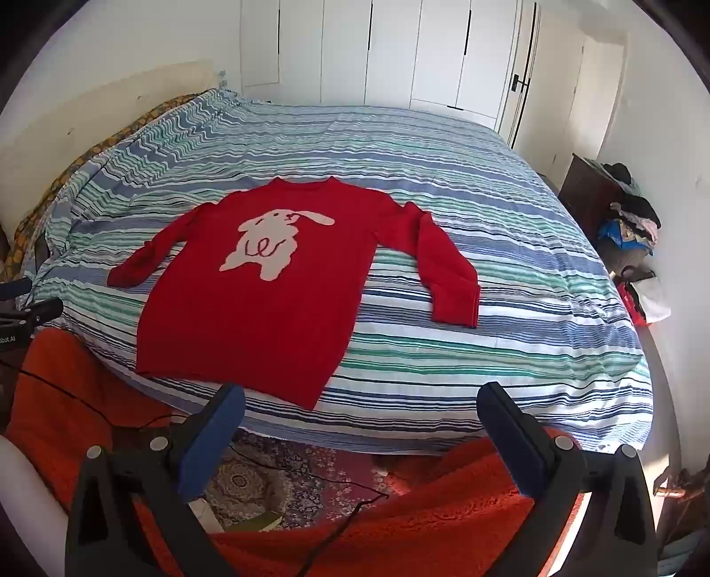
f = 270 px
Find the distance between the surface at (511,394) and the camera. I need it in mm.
263mm
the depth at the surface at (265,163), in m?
0.707m
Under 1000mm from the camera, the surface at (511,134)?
no
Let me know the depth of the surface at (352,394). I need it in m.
0.279m
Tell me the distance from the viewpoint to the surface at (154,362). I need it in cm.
28.9cm
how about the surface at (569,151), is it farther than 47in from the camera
yes
